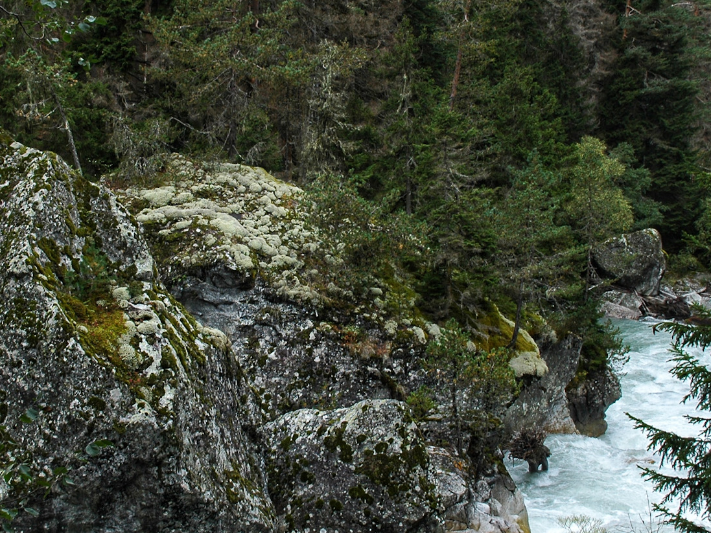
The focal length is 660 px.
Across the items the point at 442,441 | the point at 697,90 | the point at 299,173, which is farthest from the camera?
the point at 697,90

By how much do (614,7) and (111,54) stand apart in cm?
3322

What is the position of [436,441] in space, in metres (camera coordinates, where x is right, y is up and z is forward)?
(1.34, -2.94, 11.50)

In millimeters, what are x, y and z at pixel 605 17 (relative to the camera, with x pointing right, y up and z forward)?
(14657, 14720, 39098)

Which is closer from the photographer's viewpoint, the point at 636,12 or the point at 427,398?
the point at 427,398

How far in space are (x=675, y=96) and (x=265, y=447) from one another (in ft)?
118

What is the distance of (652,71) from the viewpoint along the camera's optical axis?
3833cm

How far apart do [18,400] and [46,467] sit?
27.1 inches

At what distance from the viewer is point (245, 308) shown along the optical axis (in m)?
11.7

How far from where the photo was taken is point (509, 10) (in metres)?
23.8

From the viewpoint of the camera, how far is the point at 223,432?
25.1 feet

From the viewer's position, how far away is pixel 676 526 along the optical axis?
285 inches

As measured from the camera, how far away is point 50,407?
6.06 metres

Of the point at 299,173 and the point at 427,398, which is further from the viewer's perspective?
the point at 299,173

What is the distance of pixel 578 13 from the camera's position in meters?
37.7

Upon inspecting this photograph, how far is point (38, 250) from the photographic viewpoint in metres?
6.76

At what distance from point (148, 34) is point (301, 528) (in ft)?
45.7

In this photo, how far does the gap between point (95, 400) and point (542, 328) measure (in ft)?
43.3

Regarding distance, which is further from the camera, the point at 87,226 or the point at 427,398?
the point at 427,398

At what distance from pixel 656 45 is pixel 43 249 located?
1560 inches

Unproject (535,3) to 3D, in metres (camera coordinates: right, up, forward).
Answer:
(9.38, 13.83, 34.43)

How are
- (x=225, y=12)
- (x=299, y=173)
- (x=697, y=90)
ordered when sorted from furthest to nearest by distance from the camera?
(x=697, y=90), (x=299, y=173), (x=225, y=12)

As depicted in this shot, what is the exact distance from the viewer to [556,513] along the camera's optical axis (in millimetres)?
12835
